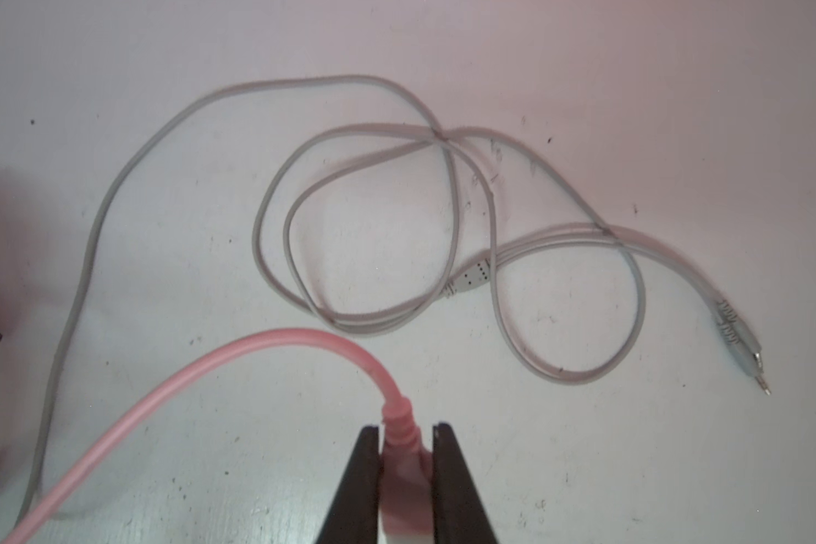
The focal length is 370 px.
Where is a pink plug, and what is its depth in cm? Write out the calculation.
Location: (404, 454)
Endpoints: (382, 465), (431, 465)
Span in the image = 431 - 382 = 49 px
Real span ≈ 1.1 cm
Depth = focal length * real span / span in the image = 370 * 1.1 / 49 = 8.3 cm
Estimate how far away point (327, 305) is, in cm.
24.0
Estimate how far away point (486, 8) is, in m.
0.269
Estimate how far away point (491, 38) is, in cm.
26.6
